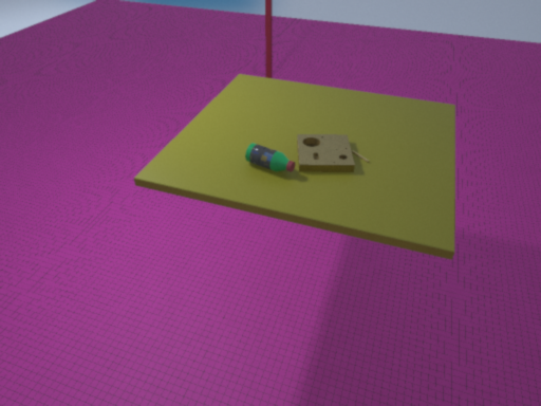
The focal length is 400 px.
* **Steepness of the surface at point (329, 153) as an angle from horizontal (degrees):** 0
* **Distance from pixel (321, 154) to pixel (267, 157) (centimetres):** 16.5
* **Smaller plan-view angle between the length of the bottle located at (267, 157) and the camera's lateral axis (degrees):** 32
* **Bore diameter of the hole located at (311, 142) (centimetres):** 5.5
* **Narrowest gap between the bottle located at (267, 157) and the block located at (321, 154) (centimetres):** 1.2
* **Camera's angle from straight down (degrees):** 50
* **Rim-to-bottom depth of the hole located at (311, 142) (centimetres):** 2.4
